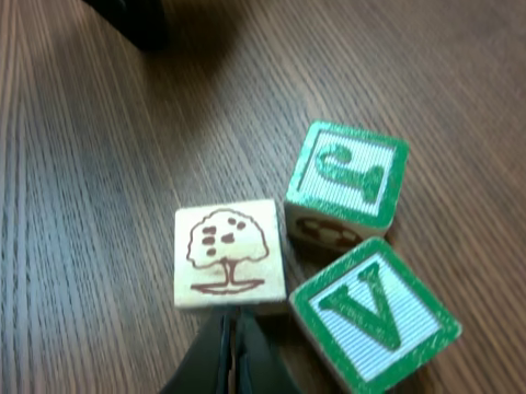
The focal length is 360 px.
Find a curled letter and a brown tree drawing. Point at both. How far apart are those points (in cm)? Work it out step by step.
Curled letter: pixel (345, 176), depth: about 10.2 cm
Brown tree drawing: pixel (227, 254), depth: about 9.8 cm
Offset across the image: about 4.0 cm
Depth offset = 10.2 - 9.8 = 0.4 cm
Total distance = sqrt(offset across the image^2 + depth offset^2) = sqrt(4.0^2 + 0.4^2) = 4.0 cm
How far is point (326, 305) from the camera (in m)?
0.088
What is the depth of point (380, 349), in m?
0.083
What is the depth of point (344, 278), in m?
0.091
